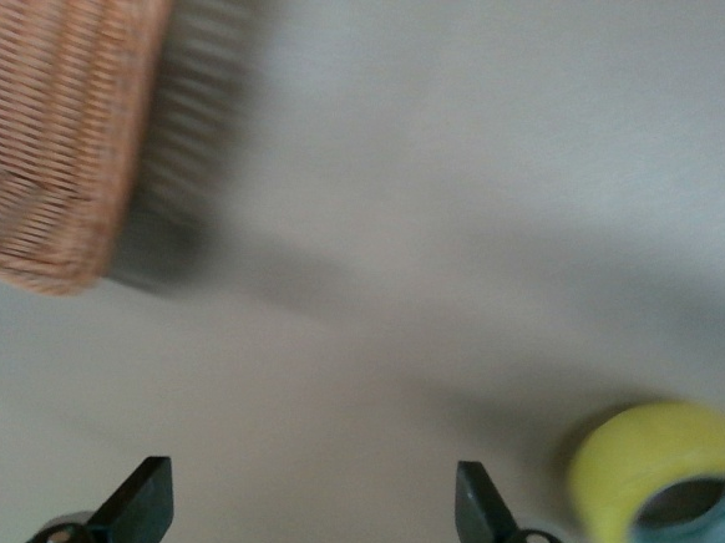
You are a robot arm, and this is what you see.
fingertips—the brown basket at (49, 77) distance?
27 centimetres
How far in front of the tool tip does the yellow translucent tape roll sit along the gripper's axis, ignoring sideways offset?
9 centimetres
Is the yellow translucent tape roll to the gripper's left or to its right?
right
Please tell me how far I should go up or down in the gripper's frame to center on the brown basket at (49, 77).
18 centimetres up
